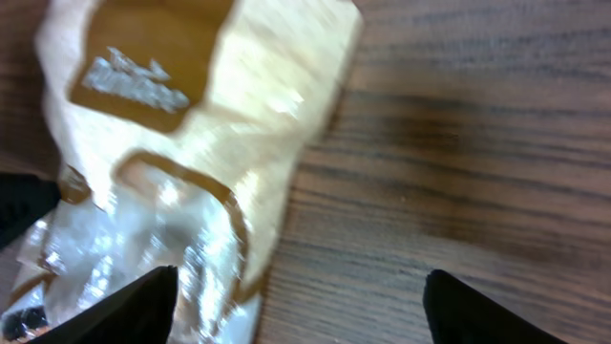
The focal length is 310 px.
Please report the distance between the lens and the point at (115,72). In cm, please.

13.8

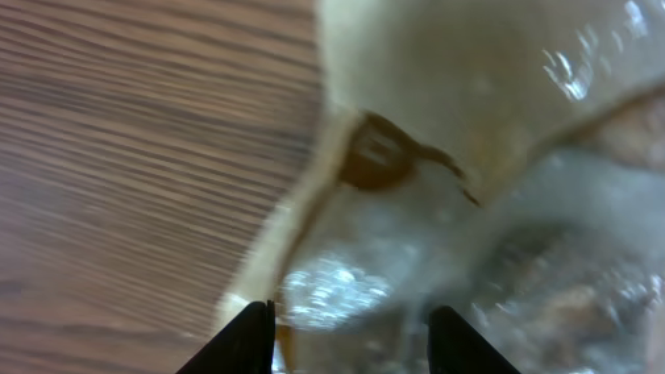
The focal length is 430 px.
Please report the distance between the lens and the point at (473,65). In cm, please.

10.8

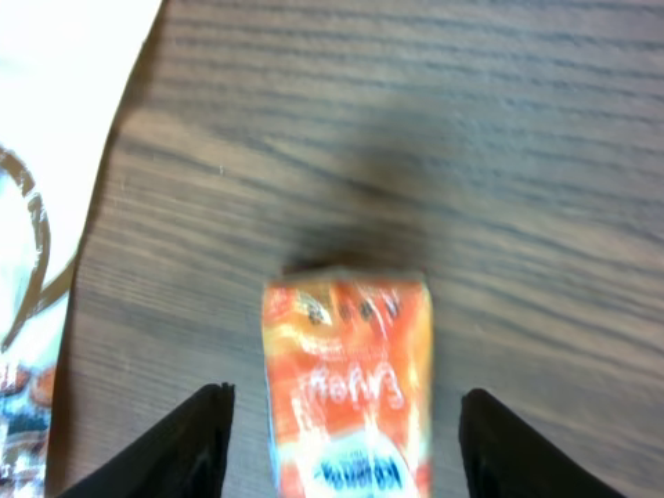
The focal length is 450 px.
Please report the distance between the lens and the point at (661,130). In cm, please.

13.8

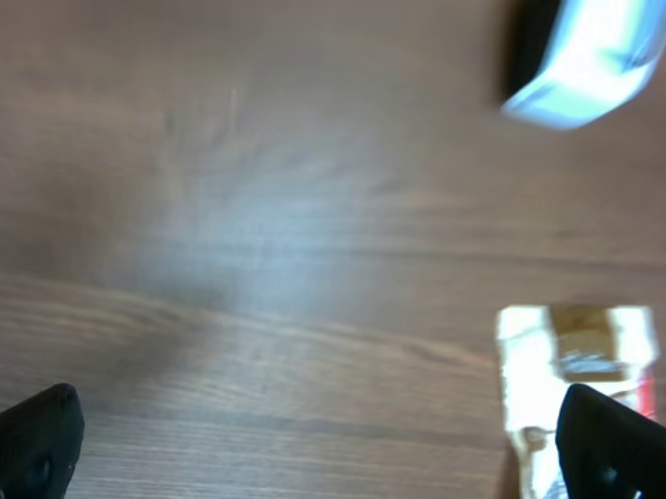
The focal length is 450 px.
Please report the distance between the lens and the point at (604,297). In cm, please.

44.4

